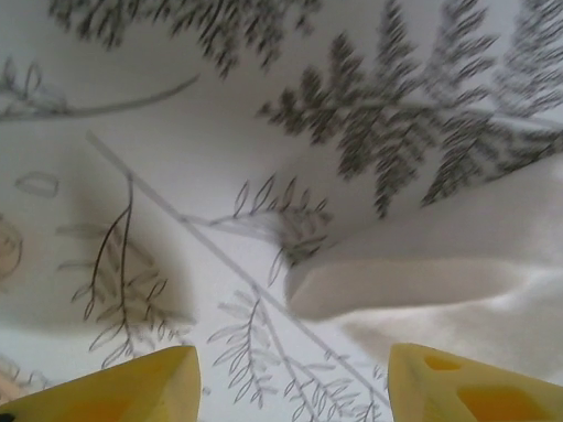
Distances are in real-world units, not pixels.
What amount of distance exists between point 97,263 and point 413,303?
0.08 m

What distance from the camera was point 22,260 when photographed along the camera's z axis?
8.6 centimetres

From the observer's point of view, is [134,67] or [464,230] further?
[464,230]

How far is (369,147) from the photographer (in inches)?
3.70

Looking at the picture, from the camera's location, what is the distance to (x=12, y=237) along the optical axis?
0.273 ft

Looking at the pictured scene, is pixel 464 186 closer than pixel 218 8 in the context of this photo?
No

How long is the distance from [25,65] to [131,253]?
0.04 meters

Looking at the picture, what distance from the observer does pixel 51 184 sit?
8.1 centimetres

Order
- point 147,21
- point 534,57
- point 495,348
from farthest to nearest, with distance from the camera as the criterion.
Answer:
point 495,348
point 534,57
point 147,21

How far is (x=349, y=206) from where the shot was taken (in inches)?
3.92

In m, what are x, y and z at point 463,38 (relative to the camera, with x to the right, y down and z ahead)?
(0.038, -0.036, 0.088)

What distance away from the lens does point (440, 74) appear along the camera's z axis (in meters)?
0.09

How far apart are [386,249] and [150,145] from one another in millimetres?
62

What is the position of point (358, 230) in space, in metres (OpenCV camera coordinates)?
(0.019, 0.005, 0.103)

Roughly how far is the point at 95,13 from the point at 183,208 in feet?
0.13

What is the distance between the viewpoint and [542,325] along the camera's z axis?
5.07 inches

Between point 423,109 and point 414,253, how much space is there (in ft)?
0.12

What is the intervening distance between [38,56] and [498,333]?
13.4 centimetres

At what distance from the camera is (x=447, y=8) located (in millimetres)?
85

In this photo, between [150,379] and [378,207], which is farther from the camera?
[378,207]

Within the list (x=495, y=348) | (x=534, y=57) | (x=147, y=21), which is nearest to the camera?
(x=147, y=21)

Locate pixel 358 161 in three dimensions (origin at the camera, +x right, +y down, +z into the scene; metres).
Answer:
(0.017, -0.011, 0.095)

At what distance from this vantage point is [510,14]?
3.49 inches
